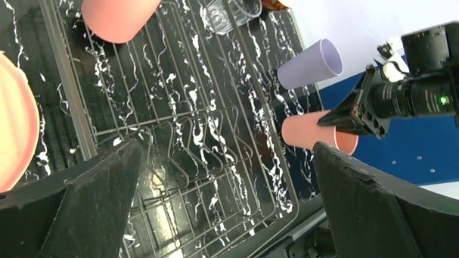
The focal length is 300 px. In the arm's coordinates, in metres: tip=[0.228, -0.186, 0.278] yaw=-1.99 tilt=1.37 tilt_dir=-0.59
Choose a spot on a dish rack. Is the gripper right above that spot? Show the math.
Dish rack: at (163, 89)
Going straight down, the gripper lands at: (71, 198)
Error right in the picture ~ 0.096 m
Error up in the picture ~ 0.177 m
Picture right, in the arm's axes = (cos(yaw), sin(yaw)) = (cos(-1.99), sin(-1.99)) = (-0.407, -0.913)
Picture up, in the arm's axes = (-sin(yaw), cos(yaw)) = (0.913, -0.407)
Move = error right * picture right + error up * picture up = 0.096 * (-0.407, -0.913) + 0.177 * (0.913, -0.407) = (0.123, -0.160) m
New position = tip + move = (0.228, -0.186) + (0.123, -0.160) = (0.351, -0.346) m
Length of the move = sqrt(0.123**2 + (-0.160)**2) = 0.202 m
Lined up (within 0.02 m)? 0.202 >= 0.02, so no
